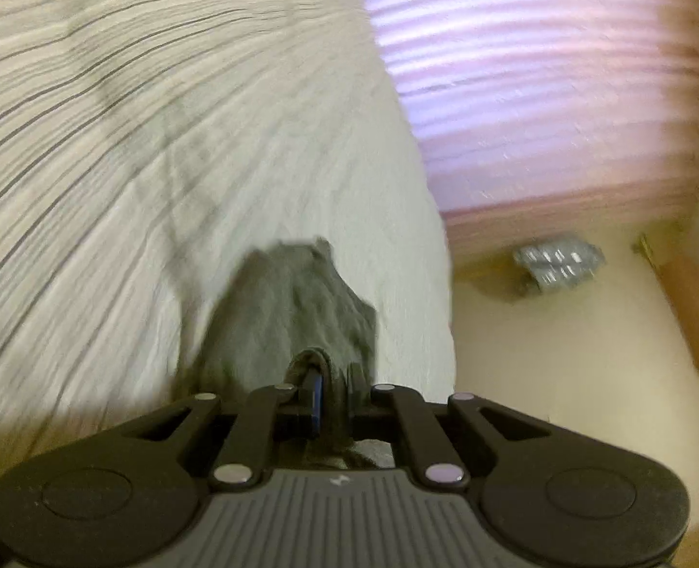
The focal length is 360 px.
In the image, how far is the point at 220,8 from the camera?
0.224m

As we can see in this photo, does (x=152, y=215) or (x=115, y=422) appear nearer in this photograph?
(x=115, y=422)

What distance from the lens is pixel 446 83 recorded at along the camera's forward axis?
62.79 inches

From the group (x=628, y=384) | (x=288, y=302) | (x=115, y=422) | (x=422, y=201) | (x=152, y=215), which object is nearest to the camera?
(x=115, y=422)

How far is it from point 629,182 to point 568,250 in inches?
25.57

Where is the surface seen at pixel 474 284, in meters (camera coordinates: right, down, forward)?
(0.923, 0.000, 2.567)

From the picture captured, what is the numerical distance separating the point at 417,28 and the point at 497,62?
437 millimetres

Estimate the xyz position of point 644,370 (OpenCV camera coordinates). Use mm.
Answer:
(1875, 547, 1671)

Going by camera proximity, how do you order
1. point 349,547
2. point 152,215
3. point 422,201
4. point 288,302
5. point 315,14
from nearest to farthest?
point 349,547
point 152,215
point 288,302
point 315,14
point 422,201

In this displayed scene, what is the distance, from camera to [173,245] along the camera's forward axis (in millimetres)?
178

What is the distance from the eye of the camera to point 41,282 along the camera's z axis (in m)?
0.098

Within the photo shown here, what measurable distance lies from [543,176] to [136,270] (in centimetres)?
220.6

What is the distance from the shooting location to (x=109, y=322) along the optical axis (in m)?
0.128

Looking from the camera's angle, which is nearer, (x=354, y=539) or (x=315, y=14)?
(x=354, y=539)

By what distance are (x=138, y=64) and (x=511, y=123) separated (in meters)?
1.969

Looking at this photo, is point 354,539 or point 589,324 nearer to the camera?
point 354,539

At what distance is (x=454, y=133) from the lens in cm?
178.7

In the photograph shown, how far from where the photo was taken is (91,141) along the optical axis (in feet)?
0.418

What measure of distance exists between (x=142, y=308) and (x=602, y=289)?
2731 mm

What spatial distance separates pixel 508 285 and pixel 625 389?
1146mm

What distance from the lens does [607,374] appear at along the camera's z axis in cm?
178.8

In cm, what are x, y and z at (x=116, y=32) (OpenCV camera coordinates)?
(-12.7, -13.9, 13.1)

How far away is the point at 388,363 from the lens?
56.9cm
